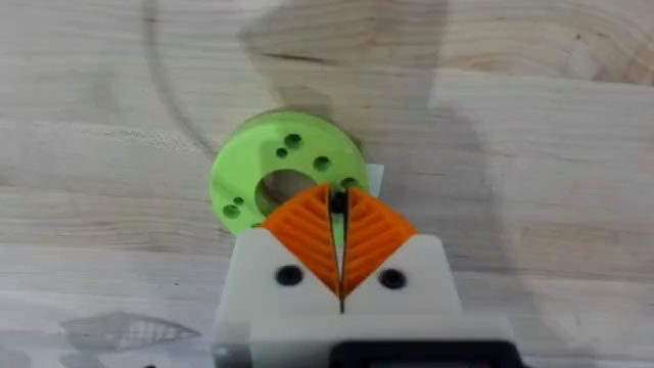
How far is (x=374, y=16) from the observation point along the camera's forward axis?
179 millimetres

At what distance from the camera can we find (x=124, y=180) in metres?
0.225

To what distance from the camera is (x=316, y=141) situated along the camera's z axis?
0.195 meters

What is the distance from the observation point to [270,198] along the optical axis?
0.228 meters

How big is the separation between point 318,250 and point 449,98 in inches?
4.26

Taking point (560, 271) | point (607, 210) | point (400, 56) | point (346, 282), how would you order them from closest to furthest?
point (346, 282) → point (400, 56) → point (607, 210) → point (560, 271)

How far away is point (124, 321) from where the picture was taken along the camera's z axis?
0.289 meters

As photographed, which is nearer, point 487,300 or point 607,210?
point 607,210

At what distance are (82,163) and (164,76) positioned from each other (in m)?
0.078

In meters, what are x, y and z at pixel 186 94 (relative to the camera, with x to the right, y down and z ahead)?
(-0.077, -0.044, 0.198)

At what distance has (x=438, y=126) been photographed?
207mm

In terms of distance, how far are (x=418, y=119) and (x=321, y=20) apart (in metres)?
0.072

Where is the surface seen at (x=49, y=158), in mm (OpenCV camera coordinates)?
(-164, -11, 217)

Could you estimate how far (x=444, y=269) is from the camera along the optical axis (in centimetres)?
14.2

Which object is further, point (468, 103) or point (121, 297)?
point (121, 297)

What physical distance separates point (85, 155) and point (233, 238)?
0.325 ft

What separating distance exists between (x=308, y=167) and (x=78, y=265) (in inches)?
7.33

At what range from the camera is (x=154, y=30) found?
0.182 metres

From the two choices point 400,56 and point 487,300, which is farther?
point 487,300

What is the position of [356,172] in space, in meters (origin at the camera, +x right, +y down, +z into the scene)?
(0.013, -0.003, 0.203)

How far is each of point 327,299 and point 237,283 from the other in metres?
0.033

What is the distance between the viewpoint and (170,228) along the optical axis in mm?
243

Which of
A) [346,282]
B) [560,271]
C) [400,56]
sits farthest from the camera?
[560,271]
